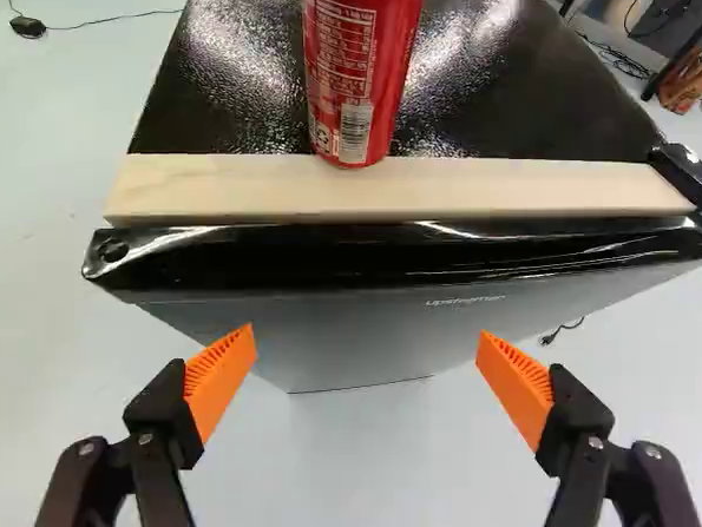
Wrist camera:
Camera distance of the fridge located at (309, 257) (mm)? Answer in a sentence. It's about 178 mm away.
Distance from camera to pixel (514, 41): does it exceed 500 mm? Answer yes or no. no
I want to know how far the pale wooden strip located at (510, 189) is from the fridge located at (309, 257). Measure in mm. Tell me briefly. Roughly 154 mm.
